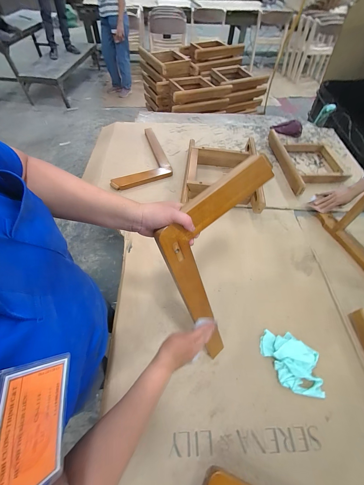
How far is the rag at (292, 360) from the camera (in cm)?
58.8
